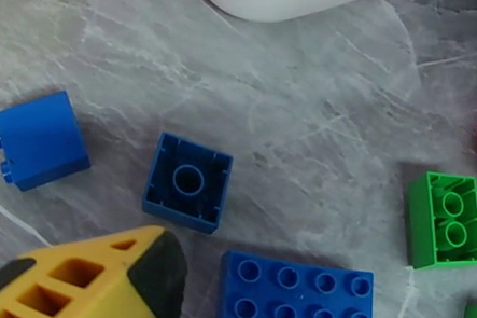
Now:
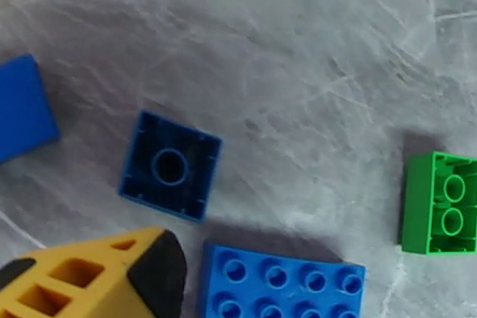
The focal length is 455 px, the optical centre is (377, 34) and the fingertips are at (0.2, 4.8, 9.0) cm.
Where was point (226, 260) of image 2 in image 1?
[239, 261]
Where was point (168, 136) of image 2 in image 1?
[186, 155]
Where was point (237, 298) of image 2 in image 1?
[251, 297]
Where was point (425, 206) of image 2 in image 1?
[427, 220]
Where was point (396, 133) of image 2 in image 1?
[392, 162]
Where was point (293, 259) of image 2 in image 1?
[303, 264]
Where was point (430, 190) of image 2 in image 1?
[429, 205]
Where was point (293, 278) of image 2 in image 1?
[303, 279]
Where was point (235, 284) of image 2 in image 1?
[248, 283]
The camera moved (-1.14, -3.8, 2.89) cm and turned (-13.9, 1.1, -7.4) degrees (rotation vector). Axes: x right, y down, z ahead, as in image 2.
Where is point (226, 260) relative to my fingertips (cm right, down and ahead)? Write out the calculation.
Same point in image 1: (239, 261)
Lens distortion: small
Corrected for the turn = (239, 261) rotated by (13.9, -1.1, 7.4) degrees = (221, 119)
Shift in y = 119 - 260 = -141 px
Pixels from centre = 119 - 34 = 85 px
Depth = (focal length * move down - pixels from centre * move ahead) / shift = (455 * (-3.8) - 85 * 2.89) / (-141) = (-1729 - 245.65) / (-141) = -1974.65 / (-141) = 14.0 cm
Right of the camera: about -5.4 cm
Down from the camera: about 8.1 cm
From the fingertips = (right, down, depth) - fingertips = (-5.4, 8.1, 14.0) - (0.2, 4.8, 9.0) = (-5.6, 3.3, 5.0) cm
Between the fingers? no
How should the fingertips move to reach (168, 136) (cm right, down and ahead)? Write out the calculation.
Same point in image 1: (186, 155)
Lens distortion: small
Corrected for the turn = (186, 155) rotated by (13.9, -1.1, 7.4) degrees = (174, 17)
Shift in y = 17 - 136 = -119 px
Pixels from centre = 17 - 34 = -17 px
Depth = (focal length * move down - pixels from centre * move ahead) / shift = (455 * (-3.8) - (-17) * 2.89) / (-119) = (-1729 - (-49.13)) / (-119) = -1679.87 / (-119) = 14.1 cm
Right of the camera: about -7.2 cm
Down from the camera: about 3.5 cm
From the fingertips = (right, down, depth) - fingertips = (-7.2, 3.5, 14.1) - (0.2, 4.8, 9.0) = (-7.4, -1.3, 5.1) cm
Between the fingers? no
